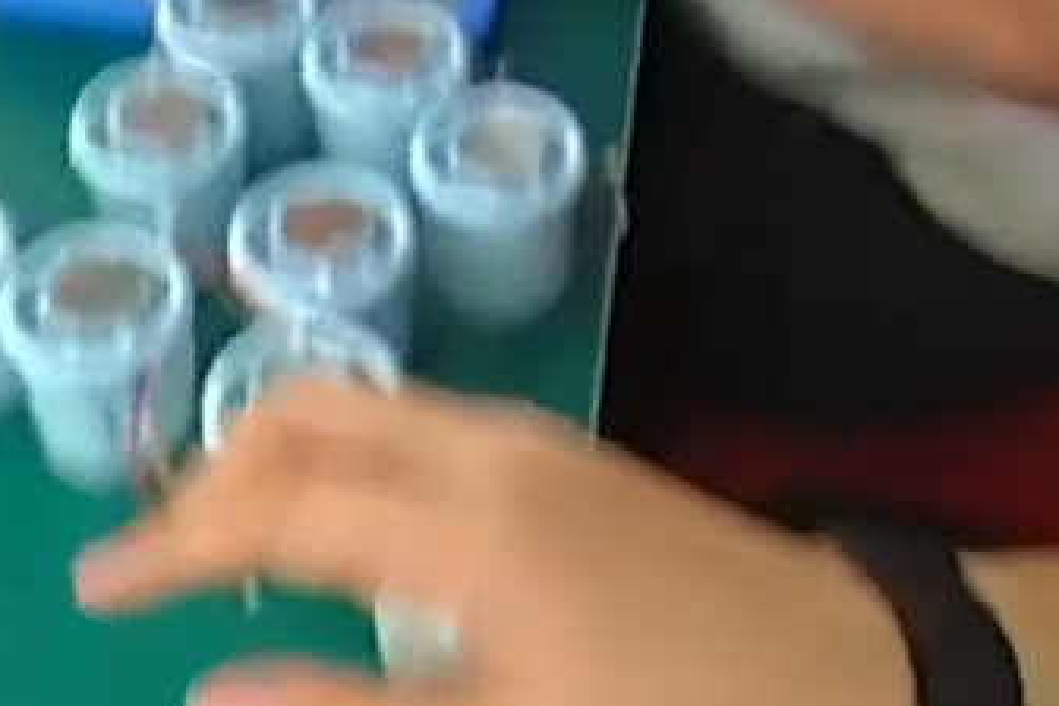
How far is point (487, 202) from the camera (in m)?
0.58
